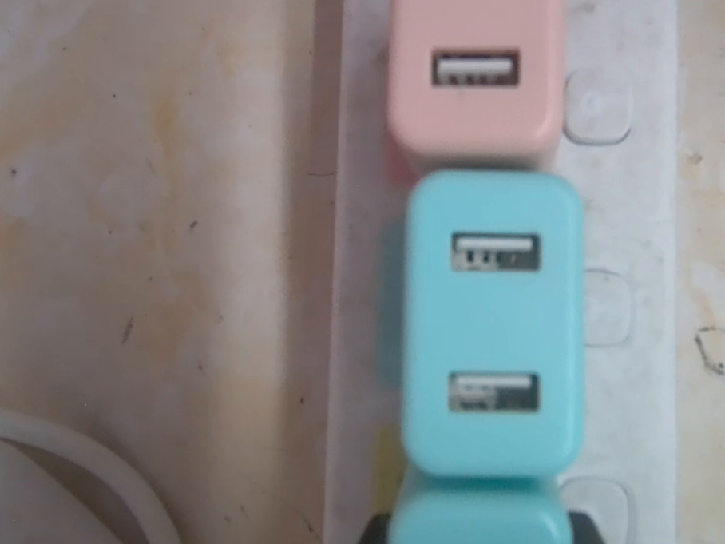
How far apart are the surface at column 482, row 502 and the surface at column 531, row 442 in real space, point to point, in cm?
Around 1 cm.
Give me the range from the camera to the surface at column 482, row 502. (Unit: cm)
Around 7 cm.
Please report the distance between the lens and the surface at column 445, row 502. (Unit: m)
Around 0.07 m.
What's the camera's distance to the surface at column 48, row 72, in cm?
Around 18 cm.
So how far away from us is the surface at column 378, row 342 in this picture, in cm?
Around 12 cm.
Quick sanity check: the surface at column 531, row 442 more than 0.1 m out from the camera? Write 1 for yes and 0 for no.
0
